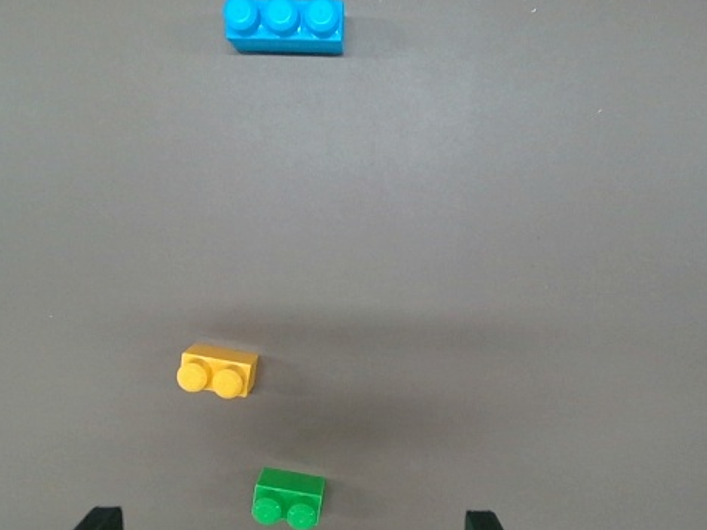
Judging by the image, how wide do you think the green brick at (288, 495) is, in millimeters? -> 60 millimeters
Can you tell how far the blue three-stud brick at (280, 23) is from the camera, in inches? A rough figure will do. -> 18 inches
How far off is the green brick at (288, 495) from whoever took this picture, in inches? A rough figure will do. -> 21 inches
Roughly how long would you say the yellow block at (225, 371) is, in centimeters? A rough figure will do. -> 6 centimeters
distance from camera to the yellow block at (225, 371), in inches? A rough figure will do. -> 20 inches
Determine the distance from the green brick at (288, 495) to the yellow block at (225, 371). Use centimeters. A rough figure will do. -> 13 centimeters
